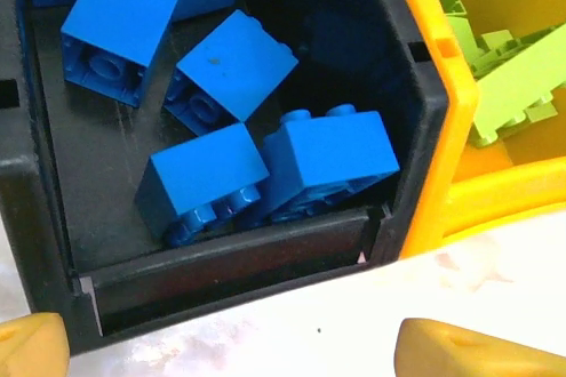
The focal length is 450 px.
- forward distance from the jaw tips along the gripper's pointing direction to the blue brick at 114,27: 9.2 cm.
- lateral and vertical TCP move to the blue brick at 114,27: 4.0 cm to the left, 5.0 cm up.
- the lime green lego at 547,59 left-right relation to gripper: Right.
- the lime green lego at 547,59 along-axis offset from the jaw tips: 10.5 cm.
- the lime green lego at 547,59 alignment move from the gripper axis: 12.1 cm to the right, 3.7 cm up.
